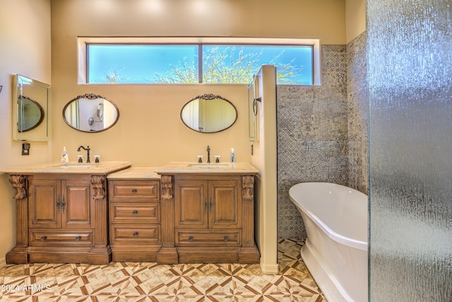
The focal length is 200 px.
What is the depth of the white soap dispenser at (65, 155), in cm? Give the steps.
Opposite edges: (65, 146), (64, 162)
True span ≈ 20.5 cm
Apparent span = sqrt((65 - 64)^2 + (162 - 146)^2) = 16 px
Depth = focal length * true span / apparent span = 200 * 20.5 / 16 = 256.2 cm
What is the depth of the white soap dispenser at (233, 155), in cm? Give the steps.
Opposite edges: (233, 148), (232, 163)
True span ≈ 20.2 cm
Apparent span = sqrt((233 - 232)^2 + (163 - 148)^2) = 15 px
Depth = focal length * true span / apparent span = 200 * 20.2 / 15 = 269.3 cm
